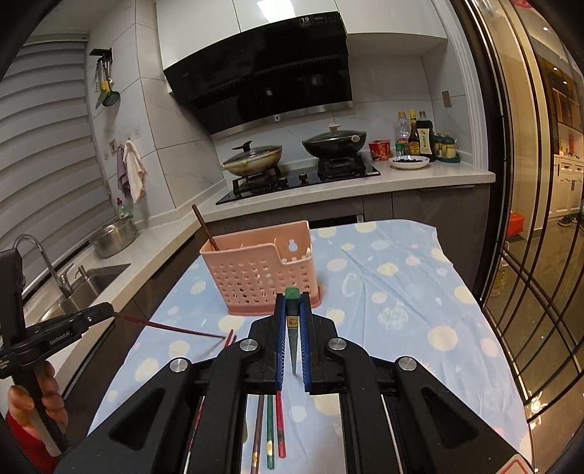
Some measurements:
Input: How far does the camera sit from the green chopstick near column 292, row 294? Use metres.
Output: About 0.120 m
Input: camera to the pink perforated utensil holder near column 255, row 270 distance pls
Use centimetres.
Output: About 36.6 cm
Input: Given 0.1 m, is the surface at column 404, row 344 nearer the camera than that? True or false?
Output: False
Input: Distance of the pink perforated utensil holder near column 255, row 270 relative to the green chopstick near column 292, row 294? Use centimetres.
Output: About 25.4 cm
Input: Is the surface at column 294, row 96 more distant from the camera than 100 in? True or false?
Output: False
